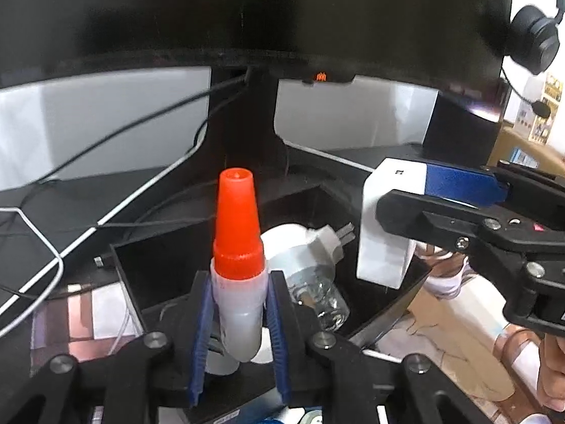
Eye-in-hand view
In a left-to-right mirrored copy of this picture, which half holds the part of the black box located at column 159, row 266: left or right?
right
Where would the black box located at column 159, row 266 land, top or bottom, once the image is given a quarter-turn clockwise?
top
